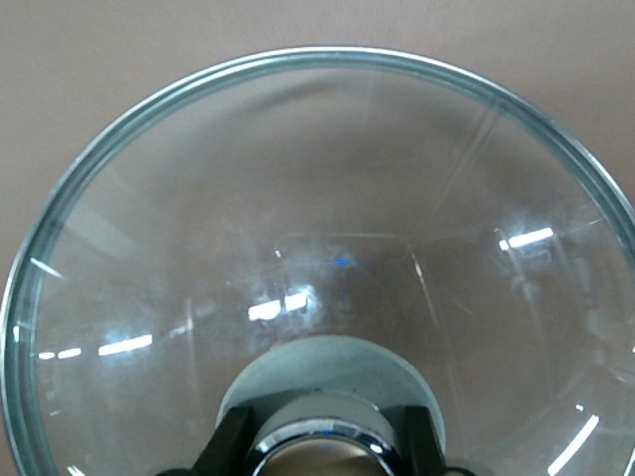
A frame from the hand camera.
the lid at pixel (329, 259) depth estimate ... 9.5 inches.
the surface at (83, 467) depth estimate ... 9.0 inches.
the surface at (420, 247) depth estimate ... 9.4 inches.
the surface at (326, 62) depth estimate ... 7.3 inches.
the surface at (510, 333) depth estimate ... 9.4 inches.
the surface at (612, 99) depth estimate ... 9.1 inches.
